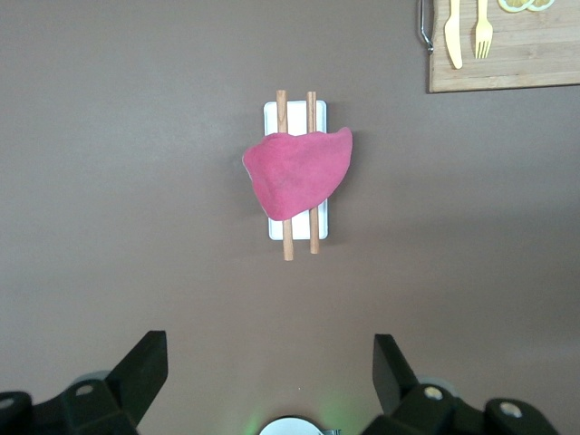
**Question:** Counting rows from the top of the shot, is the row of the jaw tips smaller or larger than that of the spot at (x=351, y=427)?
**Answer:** The row number is smaller for the jaw tips.

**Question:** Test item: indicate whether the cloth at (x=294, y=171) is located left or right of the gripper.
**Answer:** Aligning the TCP with the cloth at (x=294, y=171) requires a shift to the right.

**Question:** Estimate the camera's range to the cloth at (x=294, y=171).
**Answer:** In this image, the depth of the cloth at (x=294, y=171) is roughly 49.3 cm.

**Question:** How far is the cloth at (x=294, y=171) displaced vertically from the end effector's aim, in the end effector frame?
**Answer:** In the wrist camera image, the vertical offset of the cloth at (x=294, y=171) from the gripper's pointing line is 10.3 cm up.

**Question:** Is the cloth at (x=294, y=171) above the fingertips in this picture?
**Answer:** Yes.

